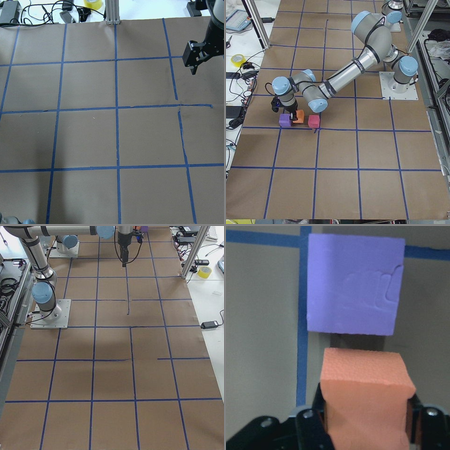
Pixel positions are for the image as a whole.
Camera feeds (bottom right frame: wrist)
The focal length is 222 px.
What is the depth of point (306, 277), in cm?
19.8
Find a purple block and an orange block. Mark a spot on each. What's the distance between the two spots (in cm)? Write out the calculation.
Purple block: at (353, 285), depth ≈ 14.3 cm
Orange block: at (366, 392), depth ≈ 13.5 cm
Difference in the image plane ≈ 6.8 cm
Depth difference = 14.3 - 13.5 = 0.8 cm
Straight-line distance = √(difference in the image plane² + depth difference²) = √(6.8² + 0.8²) = 6.8 cm
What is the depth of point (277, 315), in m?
0.21
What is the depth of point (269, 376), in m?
0.23
